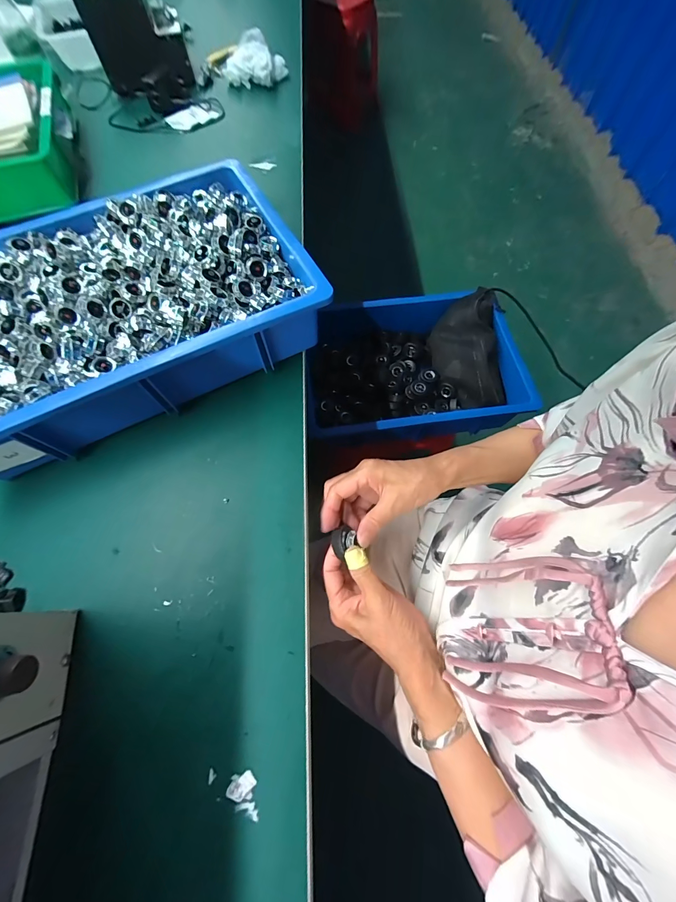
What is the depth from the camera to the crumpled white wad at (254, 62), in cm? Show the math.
Edges: (243, 32), (283, 80)
Actual size parallel to the image plane ≈ 13.6 cm
Size in the image = √((283 - 243)² + (80 - 32)²) = 62 px
Focal length ≈ 330 px
Depth = focal length × actual size / size in the image = 330 × 13.6 / 62 = 72.4 cm
